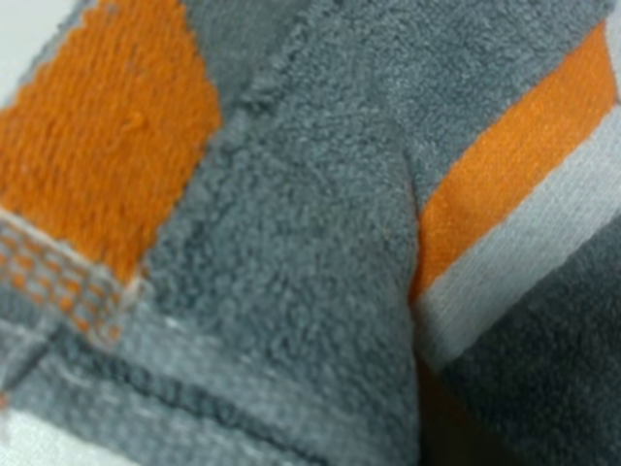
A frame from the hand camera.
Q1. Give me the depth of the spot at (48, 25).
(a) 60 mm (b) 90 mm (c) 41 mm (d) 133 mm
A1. (d)

